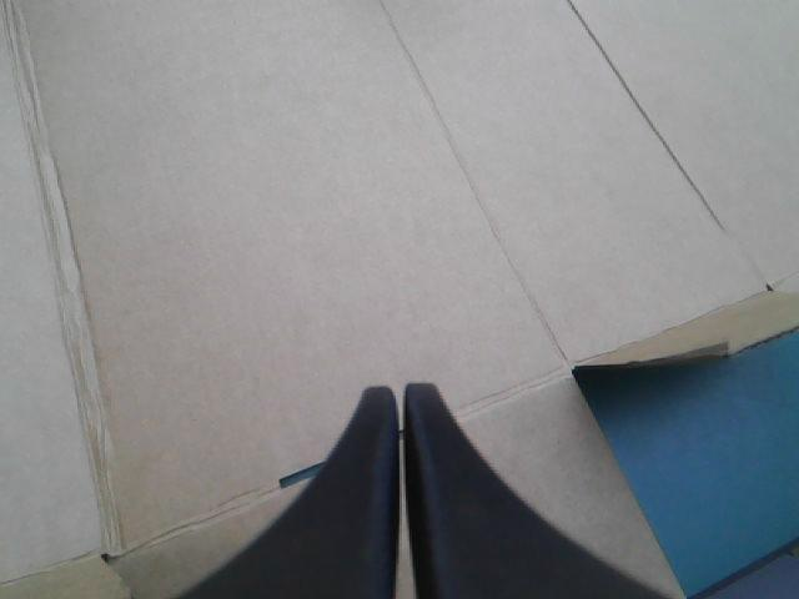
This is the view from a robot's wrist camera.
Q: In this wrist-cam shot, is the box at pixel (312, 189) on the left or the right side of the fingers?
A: left
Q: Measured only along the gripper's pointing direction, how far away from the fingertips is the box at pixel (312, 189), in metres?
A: 0.167
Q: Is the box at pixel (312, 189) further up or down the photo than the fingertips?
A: up
